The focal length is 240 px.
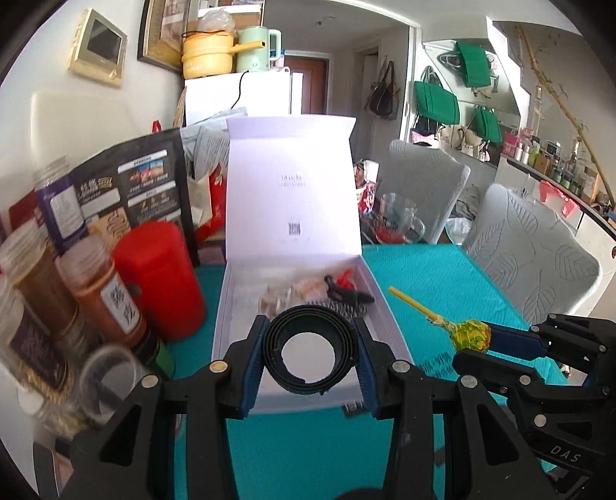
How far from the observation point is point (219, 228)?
0.390 meters

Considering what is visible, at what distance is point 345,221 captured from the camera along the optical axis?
1.256ft

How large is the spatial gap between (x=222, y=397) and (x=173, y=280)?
0.227m

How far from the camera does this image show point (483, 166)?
1547 mm

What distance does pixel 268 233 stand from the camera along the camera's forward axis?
36.5 cm

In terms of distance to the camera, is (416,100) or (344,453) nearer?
(344,453)

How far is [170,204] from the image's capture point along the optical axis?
32.1cm

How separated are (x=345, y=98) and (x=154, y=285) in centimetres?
336.3

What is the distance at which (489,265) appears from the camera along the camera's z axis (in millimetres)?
501

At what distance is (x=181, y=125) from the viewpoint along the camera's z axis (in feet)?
1.699

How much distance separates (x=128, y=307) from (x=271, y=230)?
23.8cm

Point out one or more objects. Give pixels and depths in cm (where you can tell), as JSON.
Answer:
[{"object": "glass mug", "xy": [398, 223]}, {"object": "teal tabletop", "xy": [435, 277], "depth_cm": 41.8}, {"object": "open white box", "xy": [239, 292], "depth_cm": 37.2}, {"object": "lollipop", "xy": [471, 334], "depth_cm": 10.9}, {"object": "red canister", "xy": [158, 277], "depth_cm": 22.9}]

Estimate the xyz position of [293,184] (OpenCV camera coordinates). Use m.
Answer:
(-0.021, -0.124, 0.376)

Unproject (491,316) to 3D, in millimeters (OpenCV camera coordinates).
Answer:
(348, 106, 334)

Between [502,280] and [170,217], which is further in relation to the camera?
[502,280]

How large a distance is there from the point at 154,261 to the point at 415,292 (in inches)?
15.97

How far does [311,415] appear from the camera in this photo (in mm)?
225

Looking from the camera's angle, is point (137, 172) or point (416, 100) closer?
point (137, 172)
